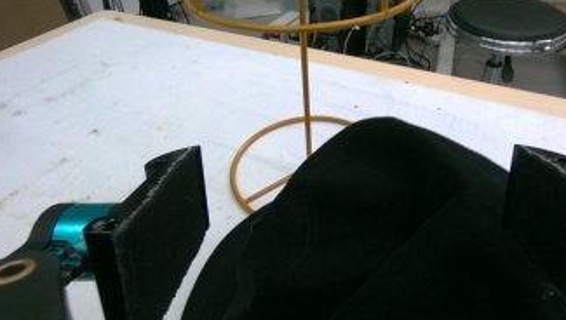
What's the distance from my viewpoint to pixel [26, 188]?
Options: 142 mm | 388 mm | 86 mm | 235 mm
-> 388 mm
the depth at pixel [58, 157]?
Options: 419 mm | 198 mm
-> 419 mm
What is the distance between the camera and pixel [26, 124]?
Options: 295 mm | 477 mm
-> 477 mm
Could you check if pixel [122, 103] is closer to the camera than 300 mm?
Options: Yes | No
-> No
Distance, pixel [547, 214] to pixel [122, 103]?
Options: 1077 mm | 490 mm
-> 490 mm
Need depth of pixel [317, 70] from the camera.
Options: 205 mm | 761 mm | 492 mm | 318 mm
-> 492 mm
I need to know: is pixel [457, 18] over 790 mm from the camera?
Options: Yes | No
-> Yes
